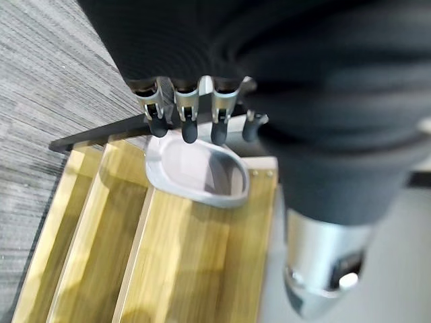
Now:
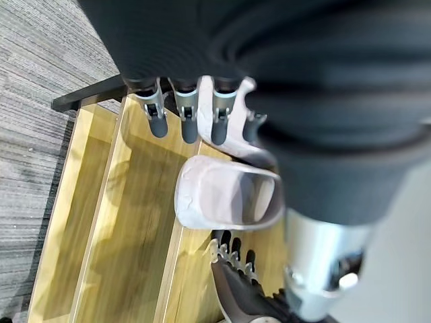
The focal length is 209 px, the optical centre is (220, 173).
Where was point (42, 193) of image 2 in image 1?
[32, 225]
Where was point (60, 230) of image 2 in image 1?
[43, 262]
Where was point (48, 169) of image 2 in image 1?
[40, 203]
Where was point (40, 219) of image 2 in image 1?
[28, 250]
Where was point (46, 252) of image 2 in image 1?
[28, 284]
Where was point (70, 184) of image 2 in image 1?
[56, 218]
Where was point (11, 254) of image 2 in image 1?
out of view
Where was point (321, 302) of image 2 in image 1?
on the gripper
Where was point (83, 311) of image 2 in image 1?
out of view
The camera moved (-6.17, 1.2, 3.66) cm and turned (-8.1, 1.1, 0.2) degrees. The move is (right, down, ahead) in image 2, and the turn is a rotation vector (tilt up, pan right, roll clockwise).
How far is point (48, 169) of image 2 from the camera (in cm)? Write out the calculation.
In image 1: (40, 203)
Lens distortion: small
Corrected for the turn = (40, 203) rotated by (8.1, -1.1, -0.2) degrees = (35, 174)
Parallax in x = 35 − 48 = -13 px
Pixels from centre = 35 − 220 = -185 px
Depth = (focal length × move right − pixels from centre × move ahead) ÷ parallax = (209 × (-6.17) − (-185) × 3.66) ÷ (-13) = (-1289.53 − (-677.1)) ÷ (-13) = -612.43 ÷ (-13) = 47.1 cm
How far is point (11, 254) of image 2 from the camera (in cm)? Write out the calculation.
In image 1: out of view, so can't triangulate
Depth by eye ≈ 43.2 cm
